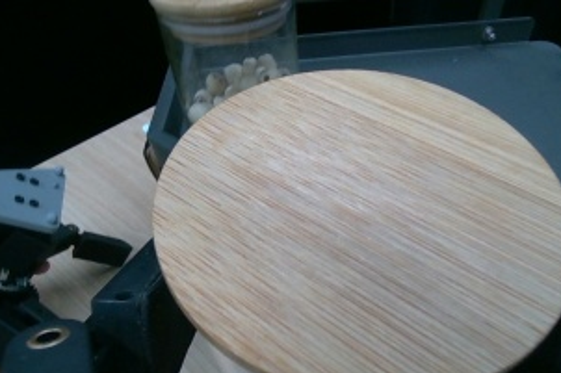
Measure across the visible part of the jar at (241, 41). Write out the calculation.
True size: about 6.0 cm
Opposite edges: (170, 62), (293, 27)
Apparent size = sqrt((293 - 170)^2 + (62 - 27)^2) = 128 px
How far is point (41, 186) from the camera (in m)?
0.23
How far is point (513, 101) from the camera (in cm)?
26.4
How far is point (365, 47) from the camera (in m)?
0.32
